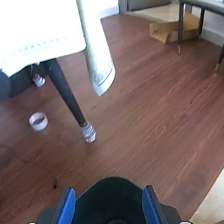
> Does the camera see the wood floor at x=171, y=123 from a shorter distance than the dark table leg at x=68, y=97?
No.
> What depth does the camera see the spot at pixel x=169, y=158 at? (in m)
About 0.699 m from the camera.
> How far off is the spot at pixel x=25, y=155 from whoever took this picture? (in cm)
I'd estimate 74.9 cm.
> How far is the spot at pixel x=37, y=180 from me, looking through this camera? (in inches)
The depth is 26.1 in.
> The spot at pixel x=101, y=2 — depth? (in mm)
Somewhere near 1844 mm.
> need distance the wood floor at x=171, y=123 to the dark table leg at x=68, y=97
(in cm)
They're about 46.0 cm apart.
